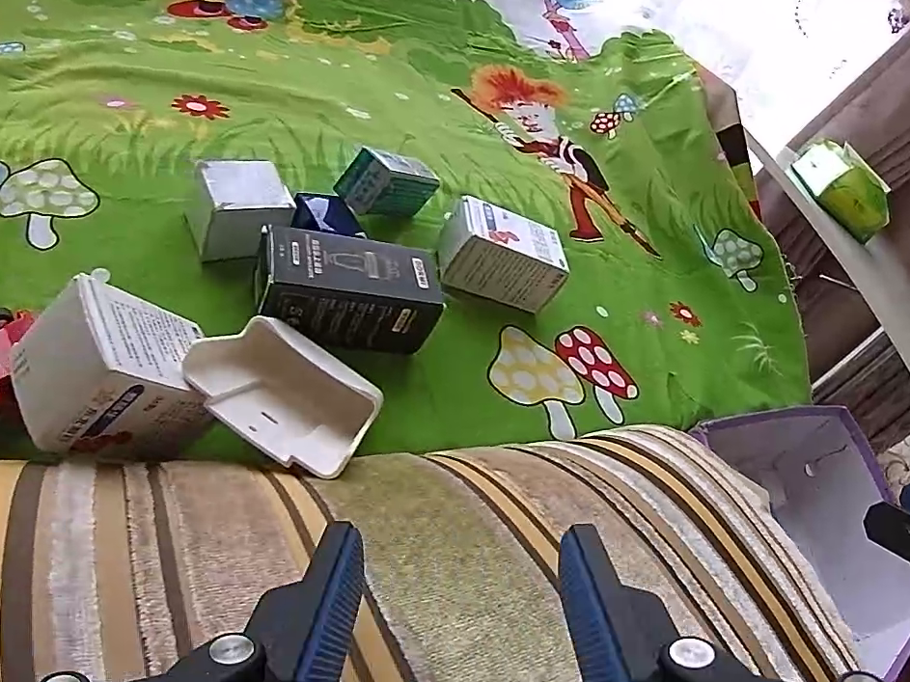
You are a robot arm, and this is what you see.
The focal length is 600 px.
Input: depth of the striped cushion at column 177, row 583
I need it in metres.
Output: 0.120
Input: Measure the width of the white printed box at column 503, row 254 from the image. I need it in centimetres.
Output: 5.4
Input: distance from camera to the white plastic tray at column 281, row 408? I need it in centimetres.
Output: 21.9
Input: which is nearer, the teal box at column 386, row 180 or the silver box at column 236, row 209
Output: silver box
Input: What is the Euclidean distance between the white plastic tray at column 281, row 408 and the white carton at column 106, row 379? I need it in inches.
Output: 3.2
